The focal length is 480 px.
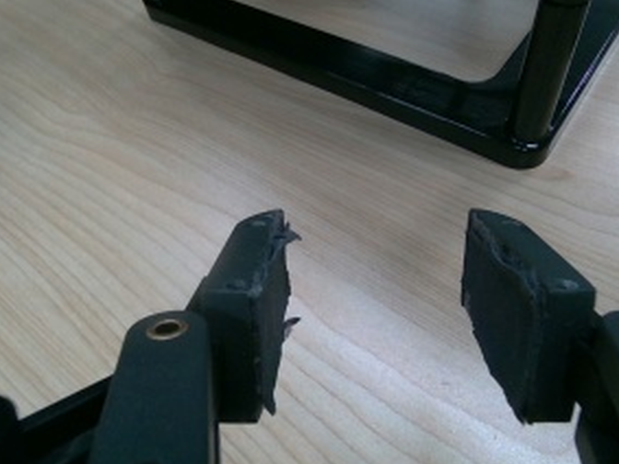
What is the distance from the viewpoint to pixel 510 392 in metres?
0.079

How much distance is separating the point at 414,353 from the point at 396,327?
1.2 centimetres

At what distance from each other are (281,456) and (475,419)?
0.067 m

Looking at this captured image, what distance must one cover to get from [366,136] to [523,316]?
17.0cm

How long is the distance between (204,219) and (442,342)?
0.119 meters

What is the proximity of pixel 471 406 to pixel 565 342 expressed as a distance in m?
0.101

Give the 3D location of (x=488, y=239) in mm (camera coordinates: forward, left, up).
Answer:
(88, -34, -1)

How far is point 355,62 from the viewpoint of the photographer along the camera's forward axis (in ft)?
0.802

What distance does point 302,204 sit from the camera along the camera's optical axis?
0.217 metres

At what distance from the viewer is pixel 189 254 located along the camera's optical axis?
0.214 meters

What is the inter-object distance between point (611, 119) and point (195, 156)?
0.202 meters

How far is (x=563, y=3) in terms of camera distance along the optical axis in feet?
0.476

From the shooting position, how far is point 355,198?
0.214 metres

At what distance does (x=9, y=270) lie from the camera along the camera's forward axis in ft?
0.748

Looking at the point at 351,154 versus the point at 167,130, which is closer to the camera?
the point at 351,154

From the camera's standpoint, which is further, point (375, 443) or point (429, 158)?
point (429, 158)

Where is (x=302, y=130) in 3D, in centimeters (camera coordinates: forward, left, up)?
(24.2, 0.3, 5.2)

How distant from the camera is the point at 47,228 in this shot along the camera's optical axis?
0.779 ft

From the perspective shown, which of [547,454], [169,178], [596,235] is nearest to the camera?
[547,454]

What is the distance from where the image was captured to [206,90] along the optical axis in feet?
0.888

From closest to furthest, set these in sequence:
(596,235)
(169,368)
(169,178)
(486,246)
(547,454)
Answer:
(169,368) → (486,246) → (547,454) → (596,235) → (169,178)

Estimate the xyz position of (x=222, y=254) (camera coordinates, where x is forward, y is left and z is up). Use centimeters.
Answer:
(8.5, 1.5, -0.4)

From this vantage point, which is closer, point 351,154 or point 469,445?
point 469,445
